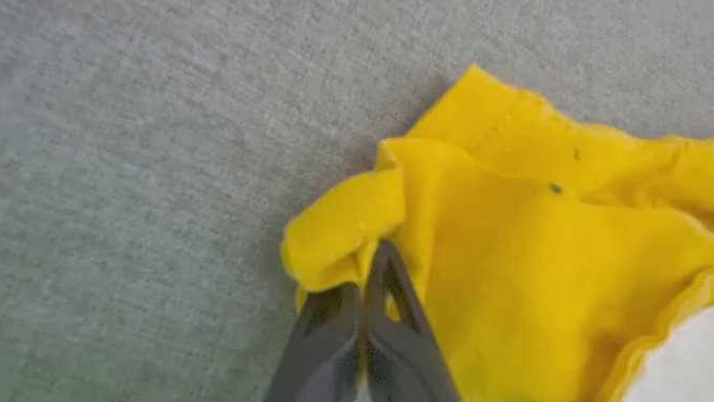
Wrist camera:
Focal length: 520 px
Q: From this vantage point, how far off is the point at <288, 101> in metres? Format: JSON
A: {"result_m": 0.108}
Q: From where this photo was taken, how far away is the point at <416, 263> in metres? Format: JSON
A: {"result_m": 0.114}
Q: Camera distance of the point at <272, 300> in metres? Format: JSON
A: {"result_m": 0.103}
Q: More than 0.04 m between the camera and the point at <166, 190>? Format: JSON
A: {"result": true}
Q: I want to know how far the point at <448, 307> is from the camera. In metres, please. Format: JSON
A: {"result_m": 0.115}
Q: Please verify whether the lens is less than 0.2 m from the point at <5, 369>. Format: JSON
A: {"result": true}
